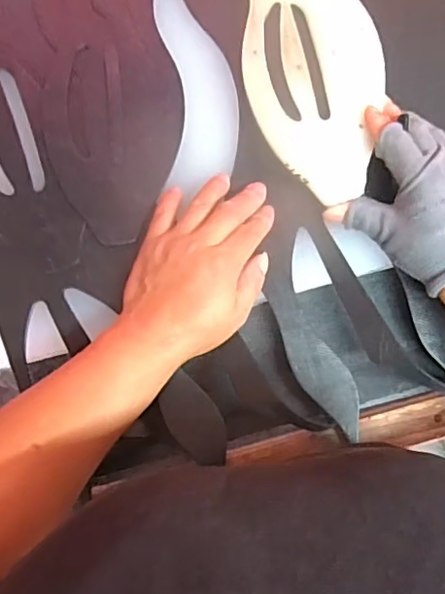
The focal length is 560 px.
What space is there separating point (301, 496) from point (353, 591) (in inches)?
2.01

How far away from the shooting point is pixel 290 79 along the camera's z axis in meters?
0.42

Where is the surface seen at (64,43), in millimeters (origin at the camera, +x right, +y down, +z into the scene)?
(-110, -179, 442)

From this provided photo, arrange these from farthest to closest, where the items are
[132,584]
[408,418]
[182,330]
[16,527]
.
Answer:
[408,418] → [182,330] → [16,527] → [132,584]

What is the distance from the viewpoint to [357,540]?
0.20 m

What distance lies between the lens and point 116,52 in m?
0.44

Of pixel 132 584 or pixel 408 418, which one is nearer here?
pixel 132 584

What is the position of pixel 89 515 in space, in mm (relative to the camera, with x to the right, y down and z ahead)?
(-56, 94, 239)

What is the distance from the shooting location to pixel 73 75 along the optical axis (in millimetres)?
438

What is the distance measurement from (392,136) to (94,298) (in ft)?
0.78

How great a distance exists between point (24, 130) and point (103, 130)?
0.179 feet

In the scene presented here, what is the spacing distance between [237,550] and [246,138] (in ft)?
1.04

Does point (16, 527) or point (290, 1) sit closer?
point (16, 527)

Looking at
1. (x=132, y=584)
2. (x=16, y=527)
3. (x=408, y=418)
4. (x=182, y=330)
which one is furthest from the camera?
(x=408, y=418)

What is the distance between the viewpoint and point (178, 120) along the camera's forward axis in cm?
43.9

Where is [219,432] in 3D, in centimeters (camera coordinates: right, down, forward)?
(-0.1, 9.8, 40.0)

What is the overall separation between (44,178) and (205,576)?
31.9cm

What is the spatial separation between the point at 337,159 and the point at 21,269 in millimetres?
235

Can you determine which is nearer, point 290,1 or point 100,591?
point 100,591

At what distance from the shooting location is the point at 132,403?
1.163 ft

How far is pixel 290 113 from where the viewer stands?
1.370 ft

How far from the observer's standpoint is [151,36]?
448mm

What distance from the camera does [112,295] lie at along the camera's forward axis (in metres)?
0.41
